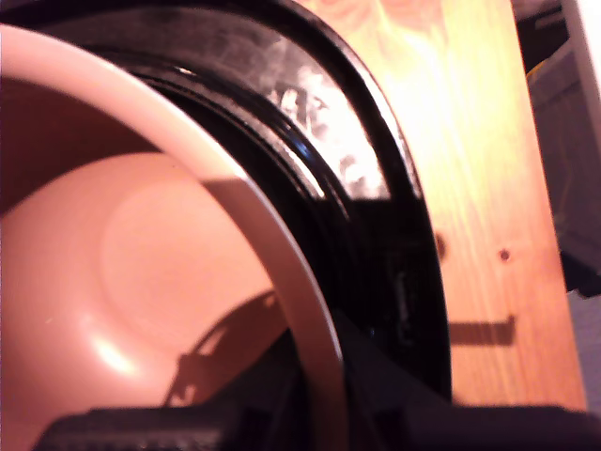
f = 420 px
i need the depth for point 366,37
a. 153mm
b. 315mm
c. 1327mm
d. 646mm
b. 315mm
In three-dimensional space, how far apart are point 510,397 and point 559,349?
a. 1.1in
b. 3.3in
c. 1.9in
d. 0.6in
c. 1.9in
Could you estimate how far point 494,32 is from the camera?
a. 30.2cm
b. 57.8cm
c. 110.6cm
a. 30.2cm
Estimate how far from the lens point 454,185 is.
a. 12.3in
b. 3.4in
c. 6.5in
a. 12.3in
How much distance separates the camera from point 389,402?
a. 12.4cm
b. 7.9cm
b. 7.9cm
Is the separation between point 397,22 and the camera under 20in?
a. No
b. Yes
b. Yes
